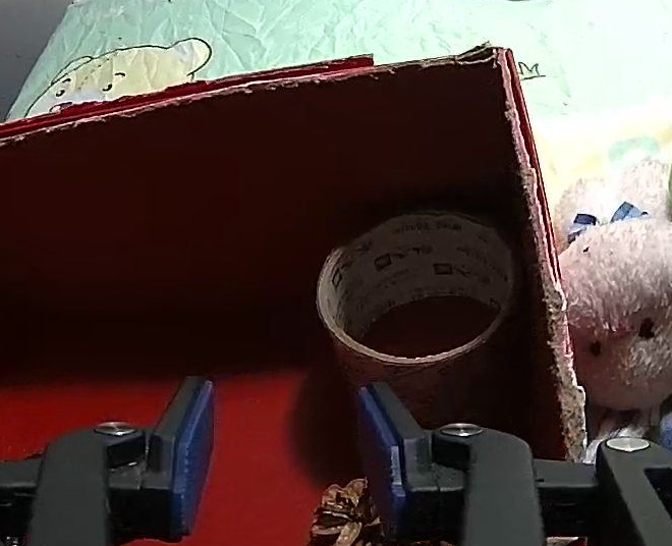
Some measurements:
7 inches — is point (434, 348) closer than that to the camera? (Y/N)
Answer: N
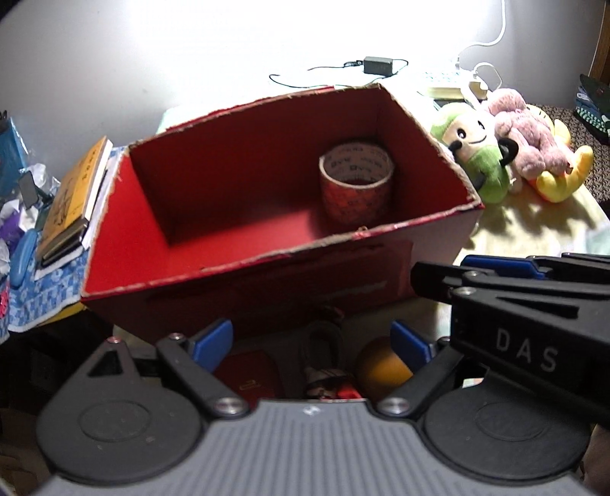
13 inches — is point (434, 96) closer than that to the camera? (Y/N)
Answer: N
